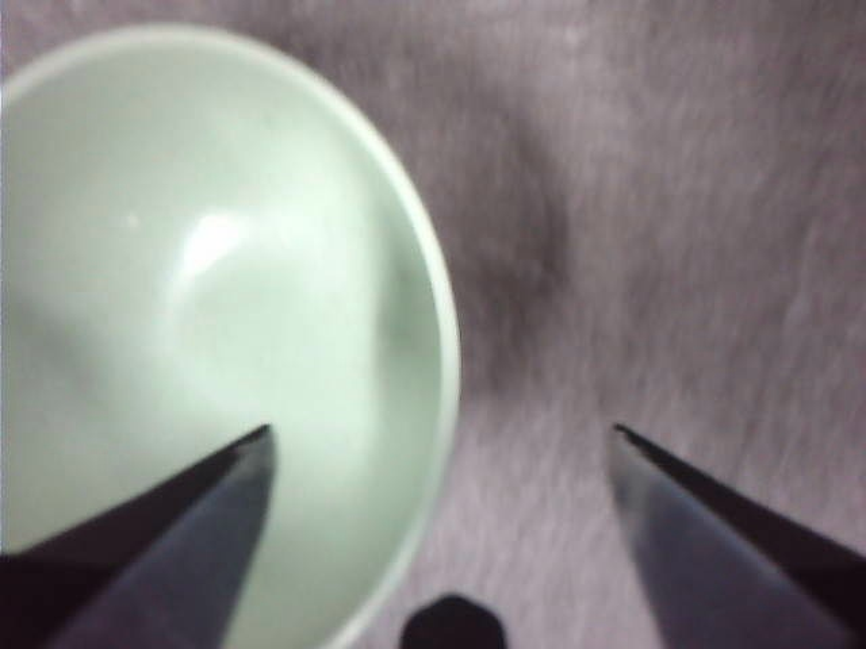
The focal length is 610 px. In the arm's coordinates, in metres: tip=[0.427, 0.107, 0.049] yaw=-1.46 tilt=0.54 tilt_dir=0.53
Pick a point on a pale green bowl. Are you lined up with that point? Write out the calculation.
Pale green bowl: pixel (223, 267)
Going straight down, the gripper lands at: (443, 440)
Error right in the image ≈ -0.075 m
Error up in the image ≈ 0.049 m
Image right, in the arm's axes = (cos(yaw), sin(yaw)) = (cos(-1.46), sin(-1.46)) = (0.111, -0.994)
Image up, in the arm's axes = (-sin(yaw), cos(yaw)) = (0.994, 0.111)
Move = error right · image right + error up · image up = -0.075 · (0.111, -0.994) + 0.049 · (0.994, 0.111) = (0.040, 0.080) m
New position = tip + move = (0.427, 0.107) + (0.040, 0.080) = (0.467, 0.187) m
Distance to move = √(0.040² + 0.080²) = 0.089 m
Lined up (within 0.02 m)? 0.089 ≥ 0.02, so no
